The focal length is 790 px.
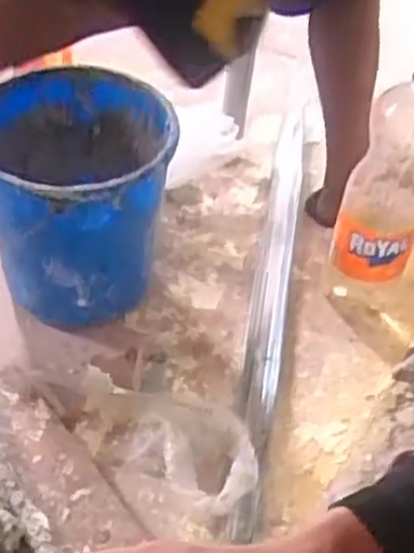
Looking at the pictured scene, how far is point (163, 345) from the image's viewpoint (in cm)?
106.8

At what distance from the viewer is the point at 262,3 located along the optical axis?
0.768 m

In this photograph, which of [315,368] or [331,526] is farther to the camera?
[315,368]

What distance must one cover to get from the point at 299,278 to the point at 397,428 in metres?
0.514

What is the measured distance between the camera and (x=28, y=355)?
1044 mm

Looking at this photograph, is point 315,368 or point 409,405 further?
point 315,368

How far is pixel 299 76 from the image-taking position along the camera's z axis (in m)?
1.559

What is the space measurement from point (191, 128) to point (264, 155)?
13.1 cm

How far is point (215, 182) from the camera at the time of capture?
1274 mm

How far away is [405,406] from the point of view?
0.689 metres

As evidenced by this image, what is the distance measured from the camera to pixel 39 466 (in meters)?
0.885

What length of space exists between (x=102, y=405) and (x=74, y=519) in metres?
0.173

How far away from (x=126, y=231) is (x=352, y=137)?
17.38 inches

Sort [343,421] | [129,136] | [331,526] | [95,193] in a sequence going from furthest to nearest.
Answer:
[129,136] → [343,421] → [95,193] → [331,526]

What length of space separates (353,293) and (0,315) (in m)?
0.492

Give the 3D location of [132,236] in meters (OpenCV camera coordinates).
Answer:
(-0.093, -0.047, 0.987)

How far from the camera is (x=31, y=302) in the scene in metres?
1.045

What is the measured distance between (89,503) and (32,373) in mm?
206

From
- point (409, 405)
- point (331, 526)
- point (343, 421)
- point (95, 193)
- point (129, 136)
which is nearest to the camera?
point (331, 526)

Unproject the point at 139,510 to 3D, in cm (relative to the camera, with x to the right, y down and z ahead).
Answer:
(-7.5, 26.7, 87.5)

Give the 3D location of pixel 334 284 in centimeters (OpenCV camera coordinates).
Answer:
(18.1, 1.4, 118.0)

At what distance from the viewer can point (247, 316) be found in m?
1.107
